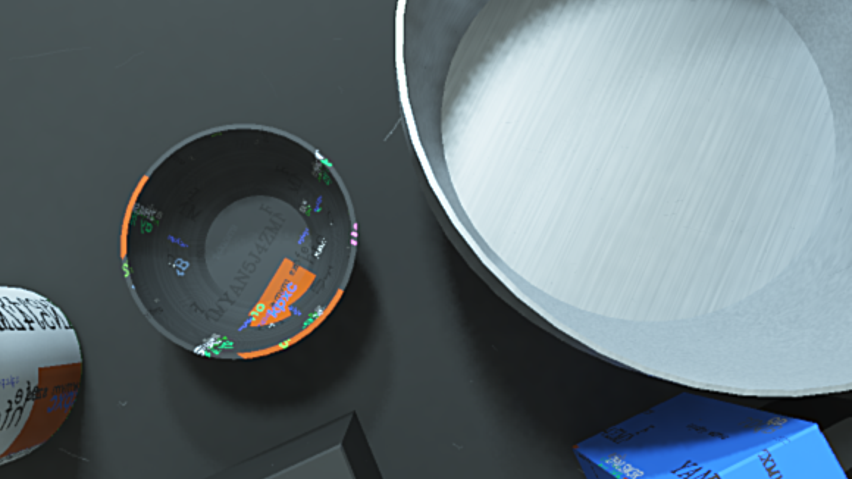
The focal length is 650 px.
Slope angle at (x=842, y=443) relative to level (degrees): 0
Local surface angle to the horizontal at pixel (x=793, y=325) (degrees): 71
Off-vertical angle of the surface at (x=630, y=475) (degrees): 0
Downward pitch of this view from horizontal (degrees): 82
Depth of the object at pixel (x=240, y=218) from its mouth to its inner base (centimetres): 3.8
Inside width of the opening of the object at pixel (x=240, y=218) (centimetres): 8.8
